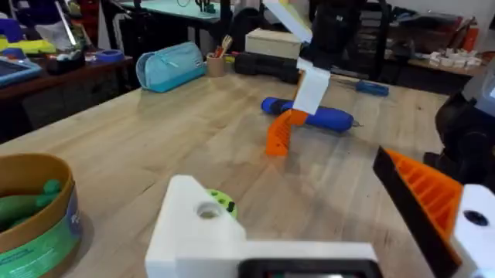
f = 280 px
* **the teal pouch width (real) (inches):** 4.1
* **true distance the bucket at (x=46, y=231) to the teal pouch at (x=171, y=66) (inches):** 22.6
